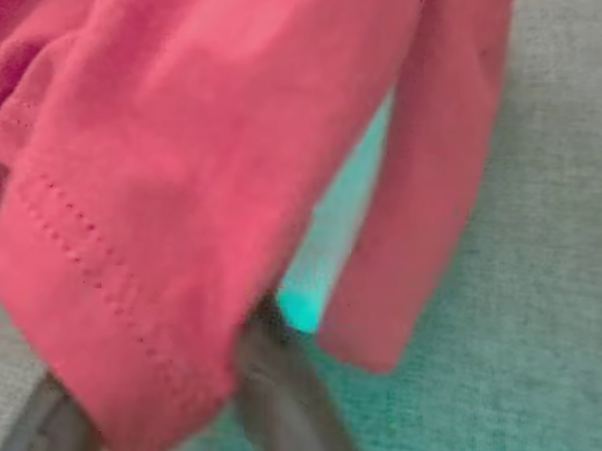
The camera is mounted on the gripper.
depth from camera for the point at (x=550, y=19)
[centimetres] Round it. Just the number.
17
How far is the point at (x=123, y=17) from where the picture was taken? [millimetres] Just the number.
95
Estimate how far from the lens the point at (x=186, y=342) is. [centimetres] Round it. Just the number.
8
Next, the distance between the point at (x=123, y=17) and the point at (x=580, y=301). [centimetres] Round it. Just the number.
11
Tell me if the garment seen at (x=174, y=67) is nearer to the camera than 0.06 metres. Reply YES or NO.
NO
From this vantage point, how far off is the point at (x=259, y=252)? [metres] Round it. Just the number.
0.08
